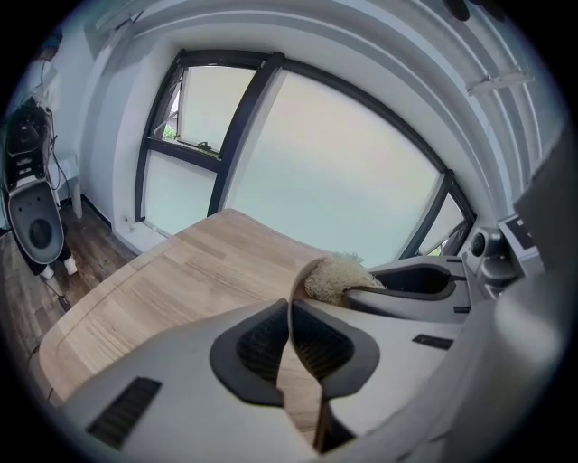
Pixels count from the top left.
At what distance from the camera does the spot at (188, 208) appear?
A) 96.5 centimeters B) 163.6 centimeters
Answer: A
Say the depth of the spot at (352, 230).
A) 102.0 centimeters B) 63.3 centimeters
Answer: A
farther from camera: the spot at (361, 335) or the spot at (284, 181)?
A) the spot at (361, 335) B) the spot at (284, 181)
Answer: B
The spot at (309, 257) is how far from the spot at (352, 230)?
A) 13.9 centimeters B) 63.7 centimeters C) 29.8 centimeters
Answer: B
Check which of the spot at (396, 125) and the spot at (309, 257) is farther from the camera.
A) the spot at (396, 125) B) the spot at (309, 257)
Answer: A
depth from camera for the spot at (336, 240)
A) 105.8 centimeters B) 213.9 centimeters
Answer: A
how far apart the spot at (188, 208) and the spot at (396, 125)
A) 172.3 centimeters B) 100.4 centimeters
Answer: A
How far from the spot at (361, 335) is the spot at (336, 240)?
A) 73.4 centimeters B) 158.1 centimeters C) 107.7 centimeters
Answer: C
